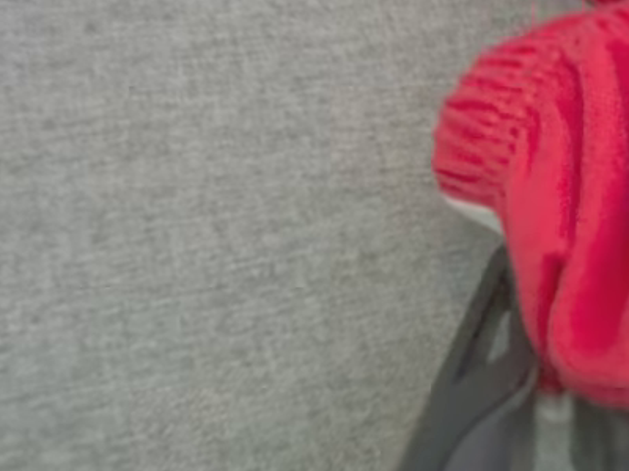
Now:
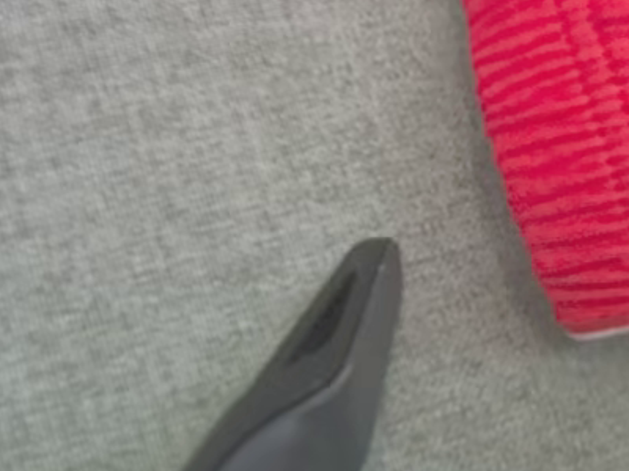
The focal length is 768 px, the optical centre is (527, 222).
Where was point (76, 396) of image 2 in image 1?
out of view
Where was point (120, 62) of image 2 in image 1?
out of view
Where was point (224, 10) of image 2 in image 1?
out of view
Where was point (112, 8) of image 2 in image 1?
out of view
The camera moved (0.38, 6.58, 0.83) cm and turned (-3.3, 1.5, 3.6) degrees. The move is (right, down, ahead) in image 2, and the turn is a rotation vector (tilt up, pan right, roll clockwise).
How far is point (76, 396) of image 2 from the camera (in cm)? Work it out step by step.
Match in image 1: out of view, so can't triangulate
Depth by eye ≈ 9.2 cm
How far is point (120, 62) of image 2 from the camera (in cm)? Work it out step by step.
Match in image 1: out of view, so can't triangulate
Depth by eye ≈ 10.4 cm
